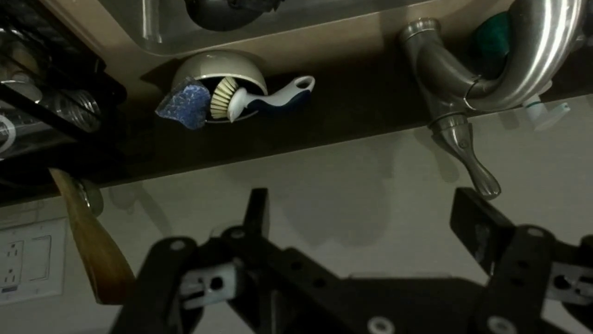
[request] Distance of the spot at (x=25, y=128) from camera < 900 millimeters?
[reply] yes
[request] If I'm looking through this camera, how far away is the small bowl near (x=218, y=65), in mm? Reply in plain English.
[reply] From the lens, the small bowl near (x=218, y=65) is about 454 millimeters away.
[request] What's the camera's distance to the spot at (x=374, y=53), in mm? Reply in plain English.
[reply] From where the picture was taken, the spot at (x=374, y=53) is about 513 millimeters away.
[request] How much distance separates the camera from the spot at (x=521, y=114), in mm? Reply in plain English.
[reply] The camera sees the spot at (x=521, y=114) at a depth of 530 millimeters.
[request] Check whether the spot at (x=539, y=207) lies at a greater depth than the spot at (x=39, y=60).
[reply] yes
[request] how far away is the spot at (x=546, y=121) from the camera in this shot
Use mm. Reply in plain English.
[reply] The spot at (x=546, y=121) lies at roughly 426 millimeters from the camera.
[request] Please verify whether the lens is less than 800 millimeters from the spot at (x=99, y=27).
[reply] yes
